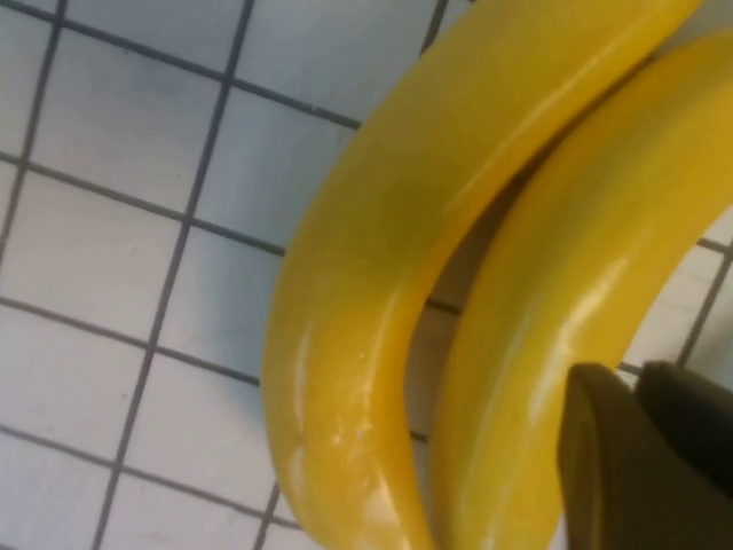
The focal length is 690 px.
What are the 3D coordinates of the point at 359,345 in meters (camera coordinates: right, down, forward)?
(-0.001, 0.013, 0.164)

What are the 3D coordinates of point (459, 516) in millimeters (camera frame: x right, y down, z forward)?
(23, 54, 167)

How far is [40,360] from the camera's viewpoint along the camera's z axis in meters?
0.214

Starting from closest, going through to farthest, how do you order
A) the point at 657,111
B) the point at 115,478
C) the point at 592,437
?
the point at 592,437 → the point at 657,111 → the point at 115,478

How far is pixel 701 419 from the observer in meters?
0.095

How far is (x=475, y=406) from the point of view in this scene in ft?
0.537

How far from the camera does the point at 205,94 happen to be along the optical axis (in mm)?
196

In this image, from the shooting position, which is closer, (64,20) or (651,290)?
(651,290)

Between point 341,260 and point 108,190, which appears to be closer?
point 341,260

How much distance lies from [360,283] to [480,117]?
4.6cm

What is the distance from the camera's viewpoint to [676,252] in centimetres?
15.9

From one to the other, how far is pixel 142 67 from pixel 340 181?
0.246ft

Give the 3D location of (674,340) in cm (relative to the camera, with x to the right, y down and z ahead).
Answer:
(8.8, 1.5, 20.0)

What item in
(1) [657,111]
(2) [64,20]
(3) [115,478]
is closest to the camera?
(1) [657,111]

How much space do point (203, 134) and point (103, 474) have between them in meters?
0.111

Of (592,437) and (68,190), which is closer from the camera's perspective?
(592,437)

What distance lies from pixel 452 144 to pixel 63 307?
12.9 centimetres

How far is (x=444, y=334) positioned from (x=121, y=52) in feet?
0.398

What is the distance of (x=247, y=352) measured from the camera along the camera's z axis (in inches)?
8.25

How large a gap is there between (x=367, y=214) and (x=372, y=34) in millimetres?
61

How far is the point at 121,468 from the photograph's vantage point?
219 millimetres

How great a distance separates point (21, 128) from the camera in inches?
7.92

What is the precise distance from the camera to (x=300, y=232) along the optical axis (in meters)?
0.167
